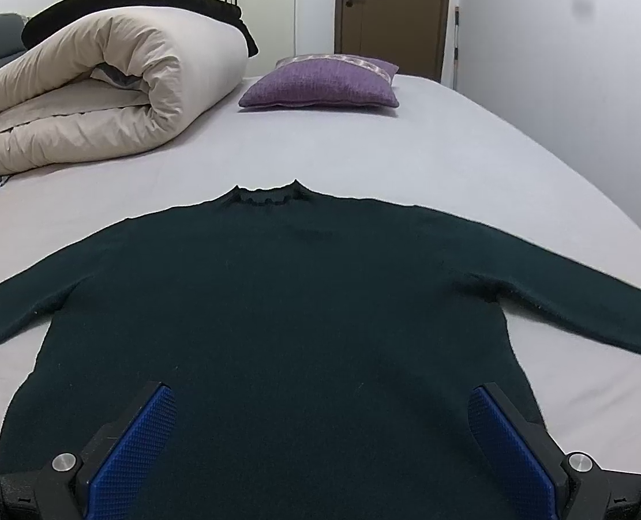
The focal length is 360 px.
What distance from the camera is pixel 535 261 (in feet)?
1.400

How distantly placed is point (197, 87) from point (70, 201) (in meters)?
0.390

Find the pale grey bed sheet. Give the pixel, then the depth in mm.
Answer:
[448,146], 790 mm

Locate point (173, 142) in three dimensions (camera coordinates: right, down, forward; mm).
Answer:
(-345, -283, 767)

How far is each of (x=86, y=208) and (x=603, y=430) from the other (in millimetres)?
794

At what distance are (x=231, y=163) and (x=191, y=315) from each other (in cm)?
40.2

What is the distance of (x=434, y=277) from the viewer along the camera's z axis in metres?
0.396

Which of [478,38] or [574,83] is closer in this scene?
[574,83]

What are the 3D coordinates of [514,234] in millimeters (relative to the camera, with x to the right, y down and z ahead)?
(295, -44, 493)

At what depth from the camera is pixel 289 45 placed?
229.8 cm

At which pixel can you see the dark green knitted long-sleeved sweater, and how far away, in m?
(272, 319), 0.348 m

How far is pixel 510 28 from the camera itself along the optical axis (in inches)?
74.14

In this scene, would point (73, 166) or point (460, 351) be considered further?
point (73, 166)

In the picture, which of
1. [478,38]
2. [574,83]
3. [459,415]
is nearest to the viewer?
[459,415]

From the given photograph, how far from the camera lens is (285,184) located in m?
0.593

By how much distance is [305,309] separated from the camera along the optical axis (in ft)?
1.175

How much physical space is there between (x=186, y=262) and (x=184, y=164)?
0.332 meters

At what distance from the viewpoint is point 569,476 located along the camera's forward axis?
58 millimetres

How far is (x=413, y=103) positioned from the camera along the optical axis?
3.621 feet
